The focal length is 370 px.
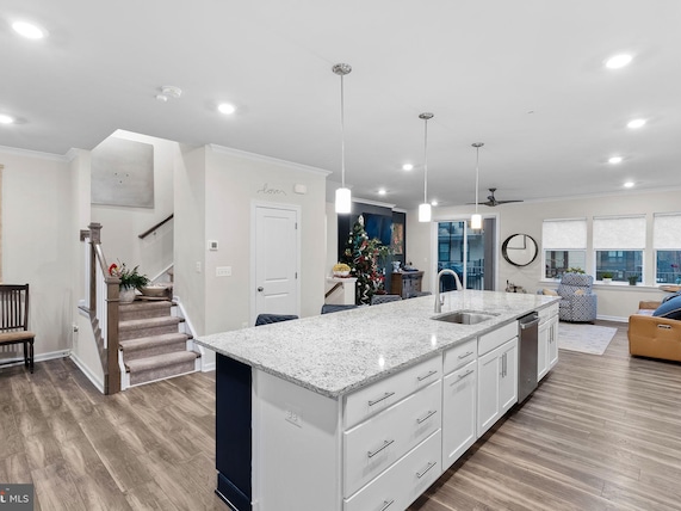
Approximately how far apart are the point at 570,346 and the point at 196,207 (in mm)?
5596

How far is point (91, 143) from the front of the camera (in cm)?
420

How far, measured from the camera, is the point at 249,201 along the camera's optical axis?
4.66m

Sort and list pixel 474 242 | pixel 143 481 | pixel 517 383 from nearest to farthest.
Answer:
pixel 143 481 → pixel 517 383 → pixel 474 242

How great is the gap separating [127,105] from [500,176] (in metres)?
5.27

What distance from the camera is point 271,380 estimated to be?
5.92 feet

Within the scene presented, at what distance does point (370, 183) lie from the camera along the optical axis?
662 centimetres

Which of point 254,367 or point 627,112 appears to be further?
point 627,112

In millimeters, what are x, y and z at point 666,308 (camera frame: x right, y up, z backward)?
(4254, -694, -4944)

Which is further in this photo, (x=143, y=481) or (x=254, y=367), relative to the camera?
(x=143, y=481)

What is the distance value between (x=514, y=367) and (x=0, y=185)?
5904 millimetres

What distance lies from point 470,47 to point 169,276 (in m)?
5.12

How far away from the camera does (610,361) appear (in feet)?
15.9

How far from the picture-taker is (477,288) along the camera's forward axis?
9515 mm

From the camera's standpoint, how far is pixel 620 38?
7.20 feet

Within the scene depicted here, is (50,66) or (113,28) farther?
(50,66)

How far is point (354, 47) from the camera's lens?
226cm

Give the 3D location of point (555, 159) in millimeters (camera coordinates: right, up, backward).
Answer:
(2860, 1281, -5012)

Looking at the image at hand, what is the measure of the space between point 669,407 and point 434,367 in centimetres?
292

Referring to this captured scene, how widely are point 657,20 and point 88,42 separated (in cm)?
321

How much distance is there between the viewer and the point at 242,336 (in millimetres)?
2329

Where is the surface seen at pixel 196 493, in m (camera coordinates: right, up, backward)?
(-0.85, -1.40, -2.17)

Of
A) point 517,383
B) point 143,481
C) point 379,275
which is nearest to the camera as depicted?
point 143,481
